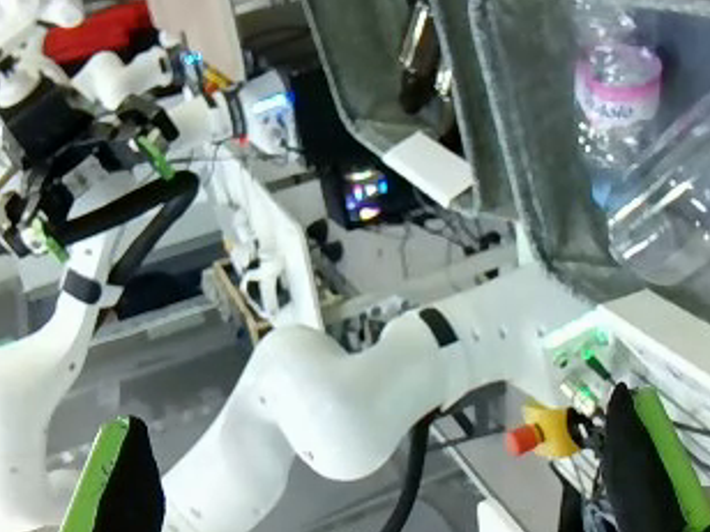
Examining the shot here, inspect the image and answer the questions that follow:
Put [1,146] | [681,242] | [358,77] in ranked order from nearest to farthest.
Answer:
[681,242], [1,146], [358,77]

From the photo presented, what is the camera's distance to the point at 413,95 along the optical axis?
860mm

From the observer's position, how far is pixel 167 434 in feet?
15.64

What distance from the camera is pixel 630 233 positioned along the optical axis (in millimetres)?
569

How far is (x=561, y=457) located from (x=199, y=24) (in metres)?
1.55

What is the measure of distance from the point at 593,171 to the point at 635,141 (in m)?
0.04

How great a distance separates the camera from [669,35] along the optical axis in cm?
49.5

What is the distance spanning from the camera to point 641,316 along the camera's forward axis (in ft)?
1.71

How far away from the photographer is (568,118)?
1.852 feet

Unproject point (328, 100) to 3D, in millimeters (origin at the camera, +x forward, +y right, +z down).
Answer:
(1897, -61, -380)

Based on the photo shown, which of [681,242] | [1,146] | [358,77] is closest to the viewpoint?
[681,242]

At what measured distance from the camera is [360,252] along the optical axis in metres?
2.55

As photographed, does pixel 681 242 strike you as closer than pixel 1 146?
Yes

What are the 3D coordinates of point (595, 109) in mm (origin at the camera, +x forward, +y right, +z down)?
(529, 158, -102)

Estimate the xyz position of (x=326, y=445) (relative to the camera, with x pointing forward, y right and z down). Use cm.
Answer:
(86.4, -3.0, 18.8)

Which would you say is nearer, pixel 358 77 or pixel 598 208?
pixel 598 208

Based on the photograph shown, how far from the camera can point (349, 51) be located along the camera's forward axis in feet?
2.78

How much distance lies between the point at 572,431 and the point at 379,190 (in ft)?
5.22

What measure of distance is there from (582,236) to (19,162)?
16.84 inches

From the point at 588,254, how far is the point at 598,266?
0.01 meters

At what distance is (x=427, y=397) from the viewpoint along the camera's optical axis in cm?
91.2

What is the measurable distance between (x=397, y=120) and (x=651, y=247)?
36.4 cm
